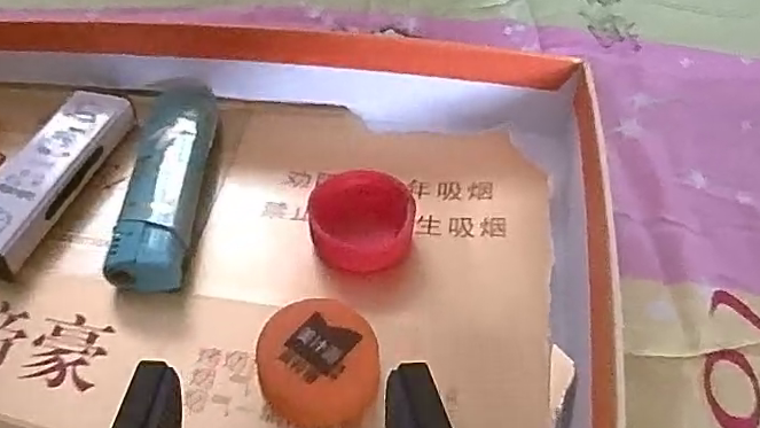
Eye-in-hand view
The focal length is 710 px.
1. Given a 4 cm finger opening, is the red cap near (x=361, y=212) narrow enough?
Yes
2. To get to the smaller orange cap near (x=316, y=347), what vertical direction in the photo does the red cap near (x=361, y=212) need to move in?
down
